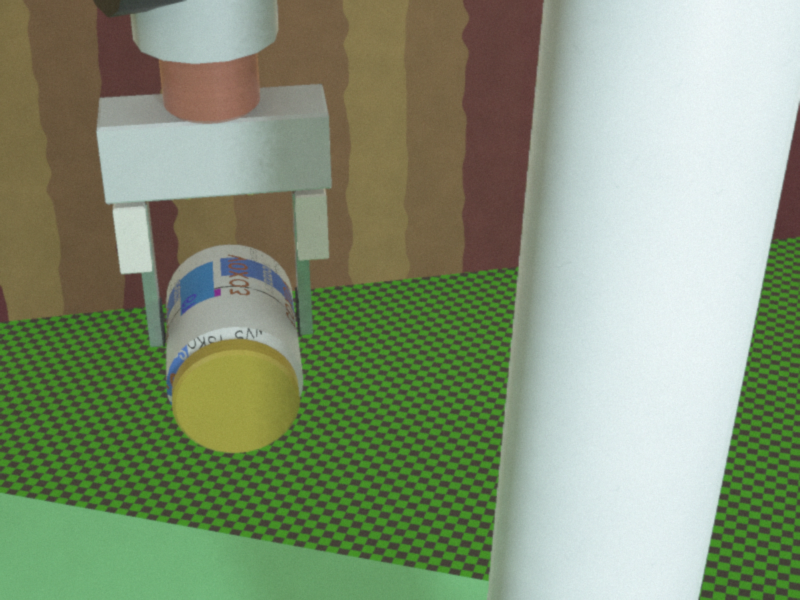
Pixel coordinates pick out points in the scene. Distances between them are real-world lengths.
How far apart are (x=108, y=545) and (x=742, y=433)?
164.4cm

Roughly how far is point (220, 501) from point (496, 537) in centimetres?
188.1

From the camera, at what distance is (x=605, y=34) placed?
1.321ft

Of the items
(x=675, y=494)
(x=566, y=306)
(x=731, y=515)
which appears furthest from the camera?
(x=731, y=515)

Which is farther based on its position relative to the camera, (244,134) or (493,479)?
(493,479)

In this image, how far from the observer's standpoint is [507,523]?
52.0 centimetres

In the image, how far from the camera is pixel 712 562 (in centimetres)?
224.5

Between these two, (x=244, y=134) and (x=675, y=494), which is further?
(x=244, y=134)

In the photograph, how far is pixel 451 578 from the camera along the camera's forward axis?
106.0 centimetres

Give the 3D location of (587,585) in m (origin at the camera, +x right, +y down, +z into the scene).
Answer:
(0.062, 0.095, 0.505)

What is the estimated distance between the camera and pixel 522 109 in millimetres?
2886

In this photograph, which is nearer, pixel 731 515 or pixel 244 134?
pixel 244 134

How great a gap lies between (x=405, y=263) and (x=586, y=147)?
101.28 inches

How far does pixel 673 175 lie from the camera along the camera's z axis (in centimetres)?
41.6

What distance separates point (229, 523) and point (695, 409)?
192.3cm

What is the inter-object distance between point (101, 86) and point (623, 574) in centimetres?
231.9

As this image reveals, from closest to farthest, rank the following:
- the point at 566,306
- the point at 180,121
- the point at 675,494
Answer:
the point at 566,306, the point at 675,494, the point at 180,121

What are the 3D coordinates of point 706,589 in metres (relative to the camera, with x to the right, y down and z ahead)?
(0.443, 0.418, 2.193)

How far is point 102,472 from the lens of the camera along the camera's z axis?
2448mm

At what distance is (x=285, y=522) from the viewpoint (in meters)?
2.333

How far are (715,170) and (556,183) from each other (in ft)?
0.153

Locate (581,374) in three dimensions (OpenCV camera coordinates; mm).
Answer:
(55, 23, 461)

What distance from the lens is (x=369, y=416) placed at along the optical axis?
8.485 ft
